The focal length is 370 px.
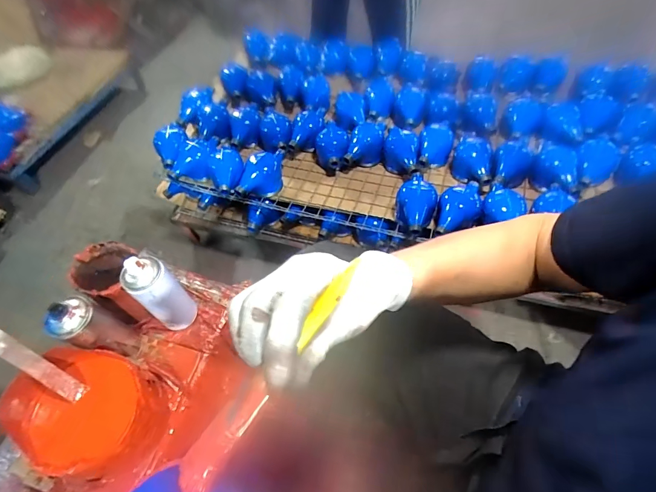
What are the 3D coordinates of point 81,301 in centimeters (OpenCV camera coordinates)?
(-35.2, 7.9, 53.4)

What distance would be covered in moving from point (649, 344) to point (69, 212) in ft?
4.58

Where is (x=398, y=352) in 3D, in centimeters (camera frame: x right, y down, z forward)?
(8.7, 13.2, 46.0)

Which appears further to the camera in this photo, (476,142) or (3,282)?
(3,282)

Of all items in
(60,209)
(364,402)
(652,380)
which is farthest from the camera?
(60,209)

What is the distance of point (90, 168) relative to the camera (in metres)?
1.25

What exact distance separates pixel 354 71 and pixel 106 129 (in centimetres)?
94.9

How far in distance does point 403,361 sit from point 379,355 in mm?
30

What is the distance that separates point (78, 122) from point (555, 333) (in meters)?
1.59

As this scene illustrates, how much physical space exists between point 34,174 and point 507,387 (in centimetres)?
145.0

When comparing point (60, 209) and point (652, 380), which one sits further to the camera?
point (60, 209)

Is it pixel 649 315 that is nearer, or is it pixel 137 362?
pixel 649 315

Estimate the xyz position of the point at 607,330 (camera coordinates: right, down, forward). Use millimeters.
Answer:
(205, 62, 273)

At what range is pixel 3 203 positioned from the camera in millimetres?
1182

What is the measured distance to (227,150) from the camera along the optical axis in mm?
859

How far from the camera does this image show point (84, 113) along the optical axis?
130.4 centimetres

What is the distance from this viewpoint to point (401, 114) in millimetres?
984

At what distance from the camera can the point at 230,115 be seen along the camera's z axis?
964 millimetres

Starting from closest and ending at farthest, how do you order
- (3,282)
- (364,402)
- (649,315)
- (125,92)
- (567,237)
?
(649,315) < (567,237) < (364,402) < (3,282) < (125,92)

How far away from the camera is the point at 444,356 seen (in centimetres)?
45.7

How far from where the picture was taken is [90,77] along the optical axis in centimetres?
142.9

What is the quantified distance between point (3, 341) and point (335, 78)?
3.111 ft

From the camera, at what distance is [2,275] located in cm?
105.1
